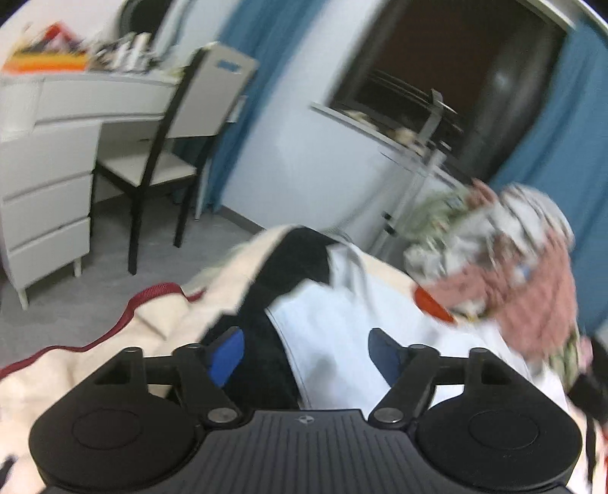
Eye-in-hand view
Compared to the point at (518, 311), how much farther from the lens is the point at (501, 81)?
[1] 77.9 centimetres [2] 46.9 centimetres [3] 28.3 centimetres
3
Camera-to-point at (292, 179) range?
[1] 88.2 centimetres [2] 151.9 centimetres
2
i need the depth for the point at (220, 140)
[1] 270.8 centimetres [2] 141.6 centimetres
2
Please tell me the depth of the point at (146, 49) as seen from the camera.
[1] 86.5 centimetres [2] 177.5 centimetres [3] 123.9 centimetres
1
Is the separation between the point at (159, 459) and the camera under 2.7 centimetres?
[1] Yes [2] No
2
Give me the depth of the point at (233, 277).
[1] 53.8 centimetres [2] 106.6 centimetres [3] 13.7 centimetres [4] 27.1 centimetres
4
